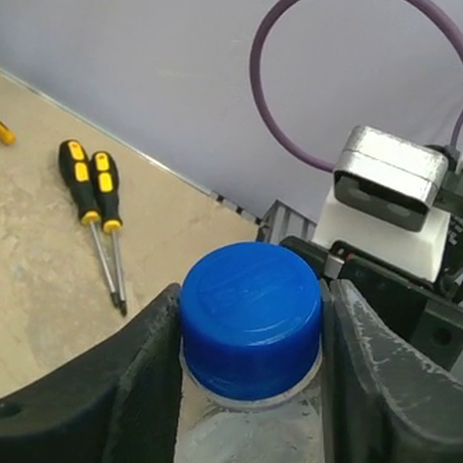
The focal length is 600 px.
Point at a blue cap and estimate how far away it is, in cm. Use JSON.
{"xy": [249, 318], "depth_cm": 12.0}
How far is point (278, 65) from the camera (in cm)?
71.1
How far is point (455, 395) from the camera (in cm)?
7.9
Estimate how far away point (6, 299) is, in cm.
49.0
